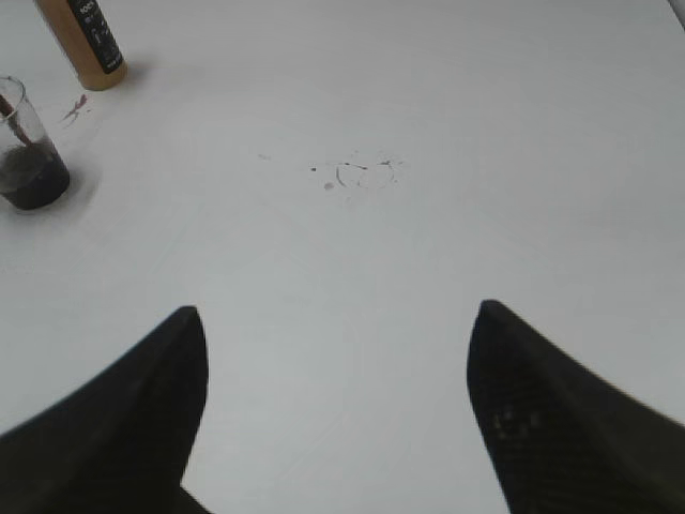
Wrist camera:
Right now, the cup near (34, 176) is 0.405 meters from the gripper tips.
